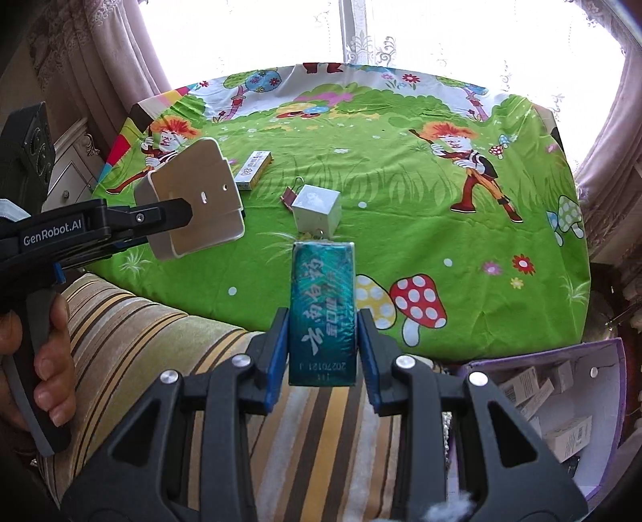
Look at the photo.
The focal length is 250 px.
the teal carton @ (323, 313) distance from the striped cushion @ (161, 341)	0.14 m
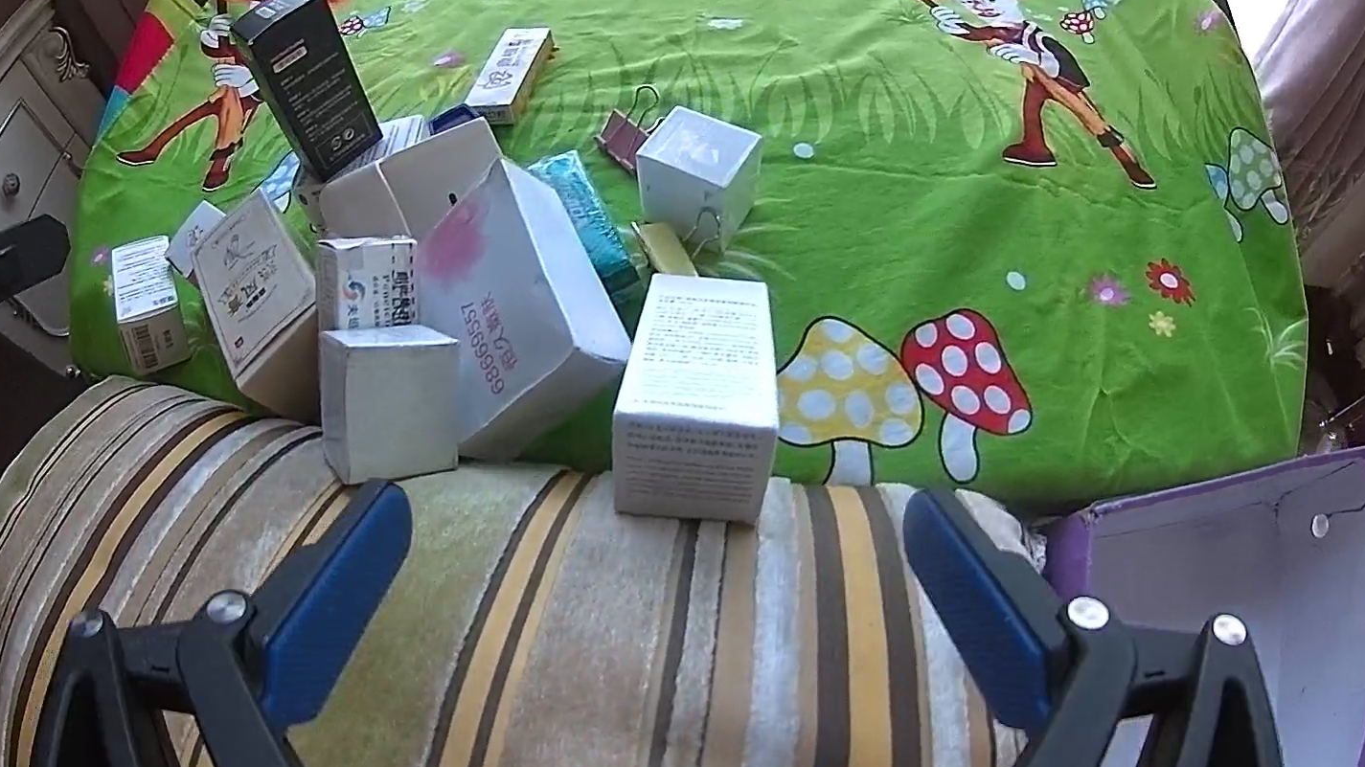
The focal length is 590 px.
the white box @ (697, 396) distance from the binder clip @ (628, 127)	0.17 m
